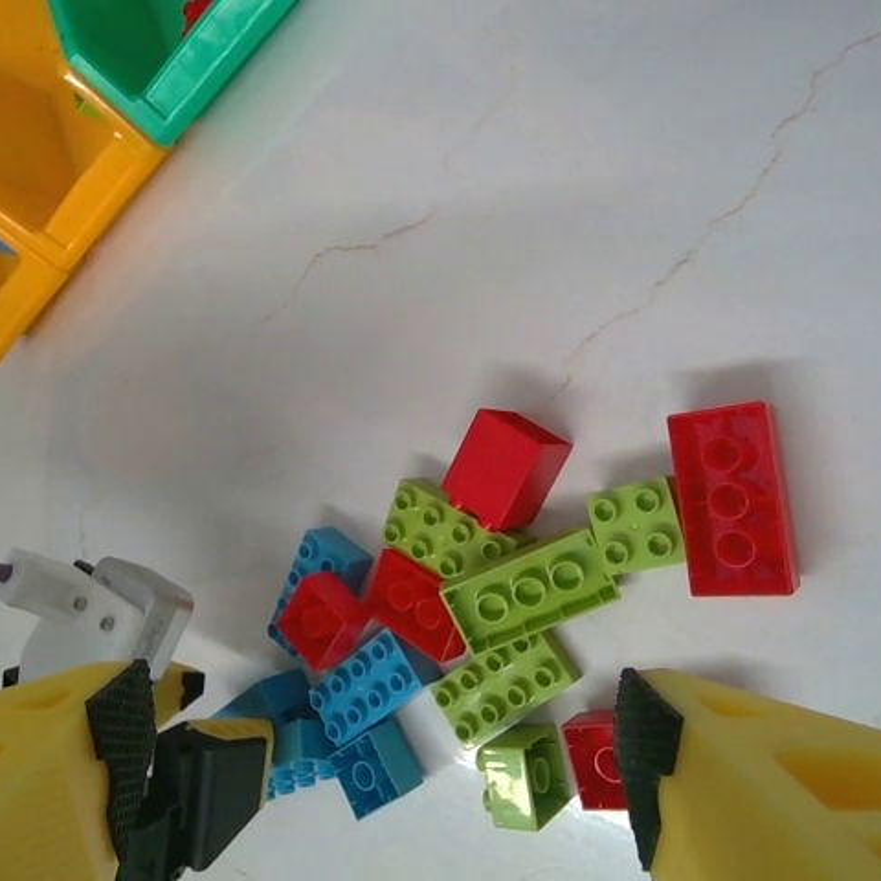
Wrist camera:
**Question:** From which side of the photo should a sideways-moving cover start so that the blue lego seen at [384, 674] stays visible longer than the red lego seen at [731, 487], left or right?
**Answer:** right

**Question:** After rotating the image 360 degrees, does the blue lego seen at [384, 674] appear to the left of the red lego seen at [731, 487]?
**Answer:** yes

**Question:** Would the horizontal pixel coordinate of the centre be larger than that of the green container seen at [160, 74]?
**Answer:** yes

